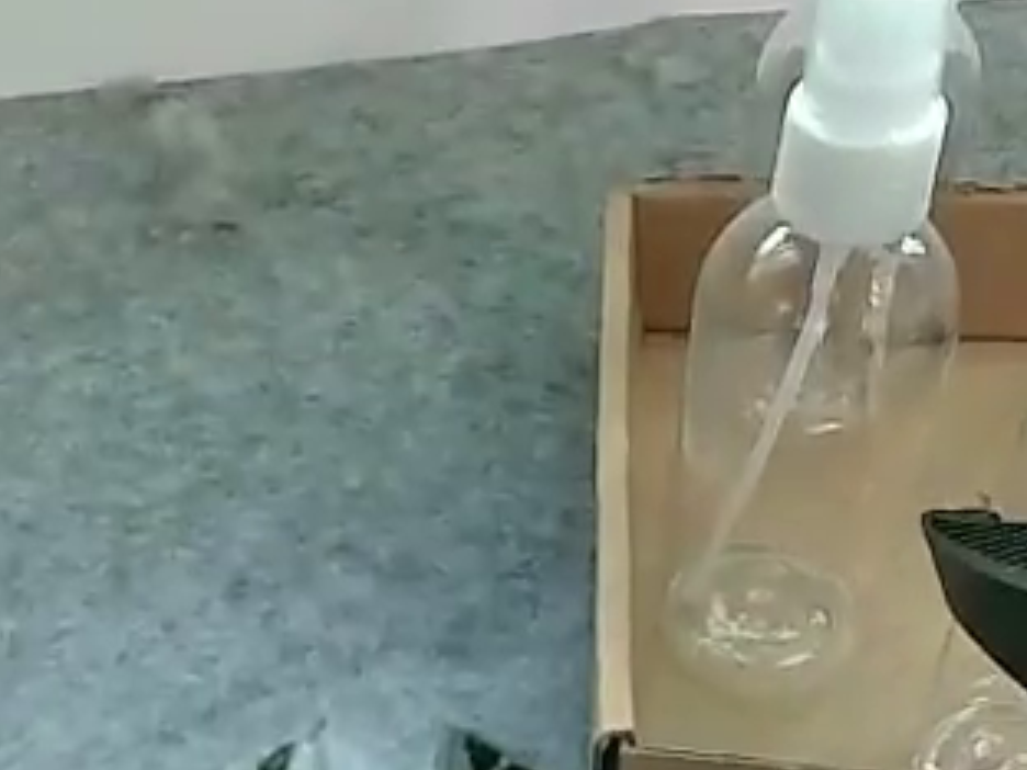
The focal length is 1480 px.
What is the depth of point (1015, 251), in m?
0.33
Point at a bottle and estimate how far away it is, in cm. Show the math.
Position in the image: (821, 340)
Opposite edges: (698, 281), (954, 324)
Span in pixels = sqrt((954 - 698)**2 + (324 - 281)**2) = 260 px
Real span ~ 4.0 cm
Depth = focal length * real span / span in pixels = 1480 * 4.0 / 260 = 22.8 cm
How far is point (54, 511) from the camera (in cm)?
32.3
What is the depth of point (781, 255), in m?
0.22
